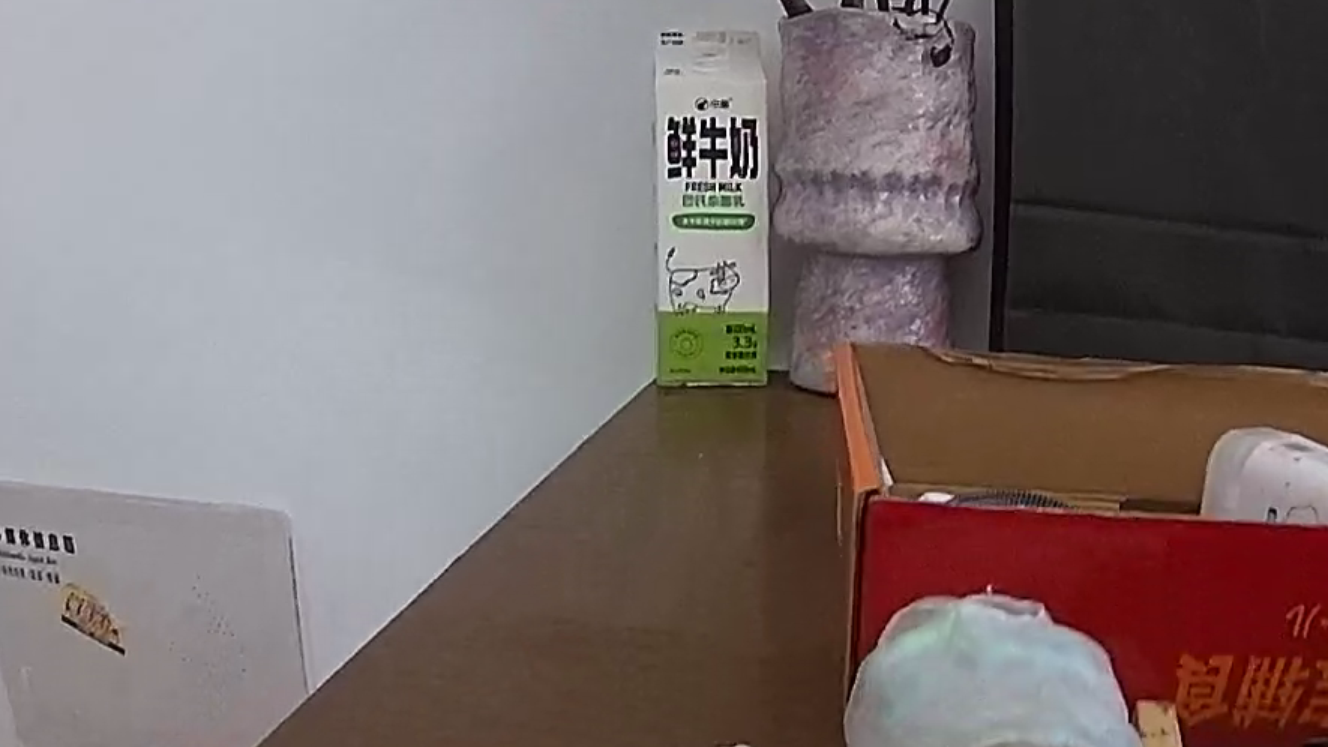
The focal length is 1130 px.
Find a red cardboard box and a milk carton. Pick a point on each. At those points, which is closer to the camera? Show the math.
Red cardboard box: at (1238, 609), depth ≈ 24.6 cm
Milk carton: at (710, 212), depth ≈ 69.1 cm
Compare the depths: 24.6 < 69.1
Closer: red cardboard box
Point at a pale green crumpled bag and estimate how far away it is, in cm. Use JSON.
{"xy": [991, 723], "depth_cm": 21.1}
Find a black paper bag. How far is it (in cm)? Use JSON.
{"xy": [1186, 131], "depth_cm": 56.9}
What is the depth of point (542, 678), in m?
0.341
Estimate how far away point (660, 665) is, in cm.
34.5
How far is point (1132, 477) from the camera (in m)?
0.460
